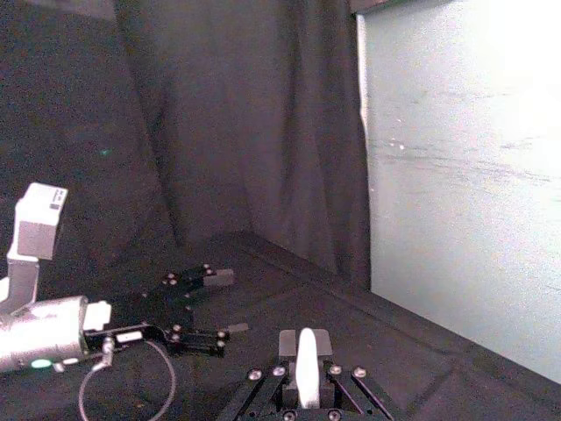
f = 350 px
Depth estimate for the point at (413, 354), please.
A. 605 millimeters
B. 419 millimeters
B
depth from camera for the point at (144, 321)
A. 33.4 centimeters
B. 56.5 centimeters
A
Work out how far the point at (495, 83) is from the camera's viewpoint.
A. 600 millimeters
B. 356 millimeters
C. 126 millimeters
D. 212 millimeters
A
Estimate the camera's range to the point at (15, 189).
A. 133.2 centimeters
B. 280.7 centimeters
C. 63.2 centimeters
C
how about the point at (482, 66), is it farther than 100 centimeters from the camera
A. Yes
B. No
B
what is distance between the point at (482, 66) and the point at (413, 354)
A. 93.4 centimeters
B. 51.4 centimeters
B
